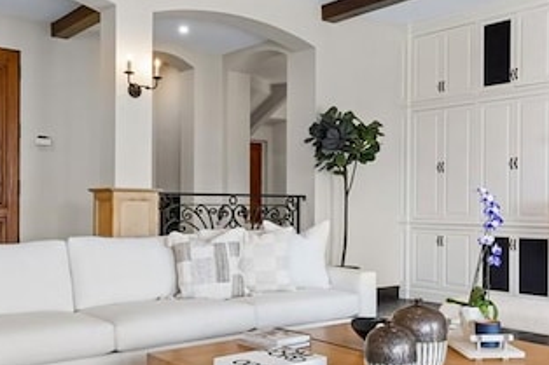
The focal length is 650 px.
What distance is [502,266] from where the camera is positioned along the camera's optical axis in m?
5.90

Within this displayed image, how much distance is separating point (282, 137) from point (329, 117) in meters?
5.15

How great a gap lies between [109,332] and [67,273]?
589mm

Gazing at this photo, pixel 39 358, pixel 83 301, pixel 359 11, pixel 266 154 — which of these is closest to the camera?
pixel 39 358

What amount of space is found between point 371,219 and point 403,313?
4.49 metres

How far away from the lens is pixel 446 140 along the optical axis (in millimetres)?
6379

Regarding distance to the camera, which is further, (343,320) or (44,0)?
(44,0)

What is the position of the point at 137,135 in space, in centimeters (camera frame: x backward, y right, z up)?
(-517, -106, 36)

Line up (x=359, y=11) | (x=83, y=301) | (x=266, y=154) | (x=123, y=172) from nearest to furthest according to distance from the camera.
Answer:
(x=83, y=301) → (x=123, y=172) → (x=359, y=11) → (x=266, y=154)

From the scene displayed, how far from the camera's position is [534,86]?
5657 mm

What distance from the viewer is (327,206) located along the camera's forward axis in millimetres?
6476

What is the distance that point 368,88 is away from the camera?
6680 mm

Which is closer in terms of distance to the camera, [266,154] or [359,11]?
[359,11]

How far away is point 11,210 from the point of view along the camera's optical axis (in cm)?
667

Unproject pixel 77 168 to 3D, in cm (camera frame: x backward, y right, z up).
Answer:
(-707, -208, 14)

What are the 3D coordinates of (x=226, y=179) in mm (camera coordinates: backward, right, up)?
(-8403, -604, 39)

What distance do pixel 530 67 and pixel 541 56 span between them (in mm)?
124

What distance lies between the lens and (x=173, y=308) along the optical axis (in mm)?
3479

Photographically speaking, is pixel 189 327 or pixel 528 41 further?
pixel 528 41

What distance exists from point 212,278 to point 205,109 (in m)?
4.59

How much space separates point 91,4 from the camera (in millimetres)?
5146

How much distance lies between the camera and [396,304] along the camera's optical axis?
20.9 feet

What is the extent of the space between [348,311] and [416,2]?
3311mm
